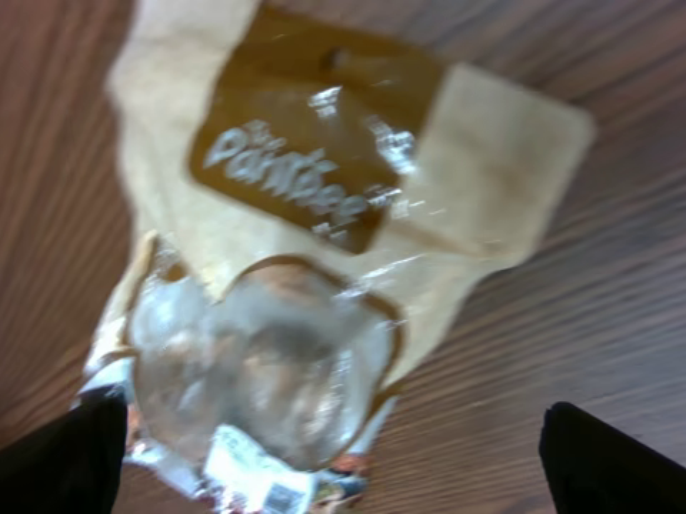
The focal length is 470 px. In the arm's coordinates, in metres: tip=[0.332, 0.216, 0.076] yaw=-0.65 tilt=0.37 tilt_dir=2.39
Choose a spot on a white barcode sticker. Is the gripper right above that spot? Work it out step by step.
White barcode sticker: at (252, 476)
Spot straight below the gripper: (409, 288)
Error right in the picture ≈ -0.061 m
Error up in the picture ≈ -0.099 m
Picture right, in the arm's axes = (cos(yaw), sin(yaw)) = (cos(-0.65), sin(-0.65)) = (0.796, -0.605)
Picture up, in the arm's axes = (-sin(yaw), cos(yaw)) = (0.605, 0.796)
Move = error right × picture right + error up × picture up = -0.061 × (0.796, -0.605) + (-0.099) × (0.605, 0.796) = (-0.108, -0.042) m
New position = tip + move = (0.332, 0.216) + (-0.108, -0.042) = (0.224, 0.174) m
Distance to move = √((-0.108)² + (-0.042)²) = 0.116 m
Lined up (within 0.02 m)? 0.116 ≥ 0.02, so no
